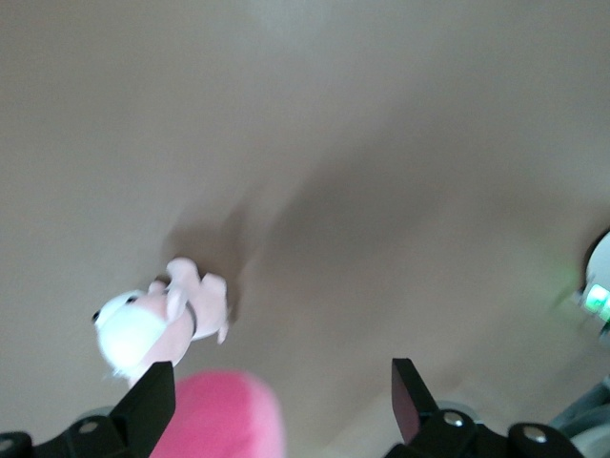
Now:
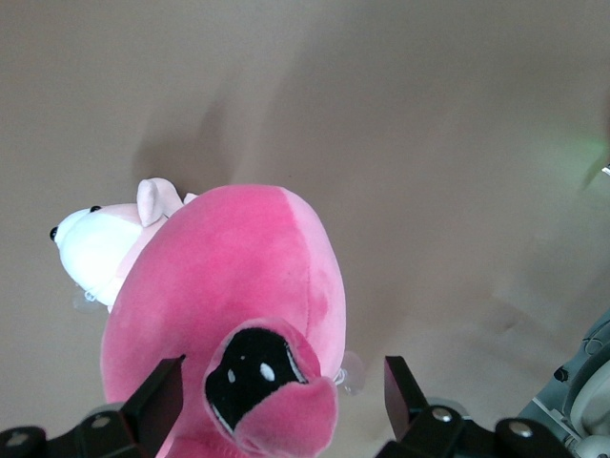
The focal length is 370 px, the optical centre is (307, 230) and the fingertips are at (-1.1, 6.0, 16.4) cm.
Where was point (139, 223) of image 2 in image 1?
[165, 321]
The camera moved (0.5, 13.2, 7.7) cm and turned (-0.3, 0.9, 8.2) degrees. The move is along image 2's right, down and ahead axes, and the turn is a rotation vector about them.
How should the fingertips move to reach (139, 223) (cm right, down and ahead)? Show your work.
In image 1: (165, 321)
Lens distortion: small
With the camera's turn undone = (165, 321) rotated by (0.3, -0.9, -8.2) degrees = (173, 339)
Parallax in y = 339 - 223 = 116 px
Pixels from centre = 339 - 230 = 109 px
Depth = (focal length * move down - pixels from centre * move ahead) / parallax = (370 * 13.2 - 109 * 7.7) / 116 = (4884 - 839.3) / 116 = 4044.7 / 116 = 34.9 cm
Right of the camera = (x - centre x) * depth / focal length = (139 - 307) * 34.9 / 370 = -15.8 cm
Down from the camera = (y - centre y) * depth / focal length = (223 - 230) * 34.9 / 370 = -0.7 cm
From the fingertips = (right, down, depth) - fingertips = (-15.8, -0.7, 34.9) - (-1.1, 6.0, 16.4) = (-14.7, -6.7, 18.5) cm
Between the fingers? no
